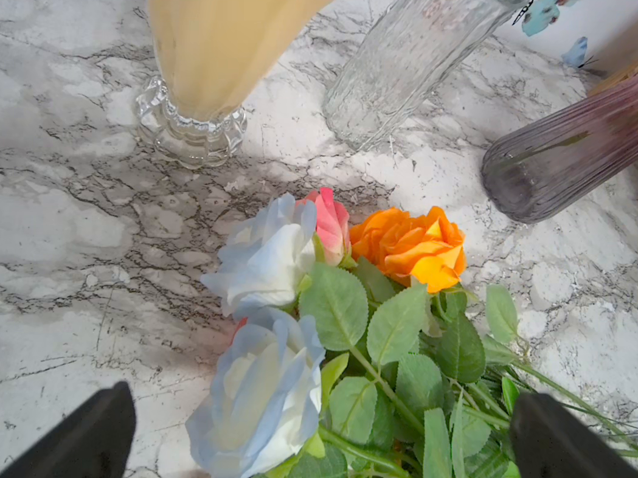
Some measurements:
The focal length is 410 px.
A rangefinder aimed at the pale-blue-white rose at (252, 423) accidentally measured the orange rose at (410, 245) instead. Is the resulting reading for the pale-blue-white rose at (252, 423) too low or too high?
too high
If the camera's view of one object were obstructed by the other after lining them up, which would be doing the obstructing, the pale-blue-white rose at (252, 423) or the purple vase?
the pale-blue-white rose
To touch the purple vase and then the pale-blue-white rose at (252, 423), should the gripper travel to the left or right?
left
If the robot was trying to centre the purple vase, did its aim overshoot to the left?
yes
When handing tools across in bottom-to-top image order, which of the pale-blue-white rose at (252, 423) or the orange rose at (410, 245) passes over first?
the pale-blue-white rose
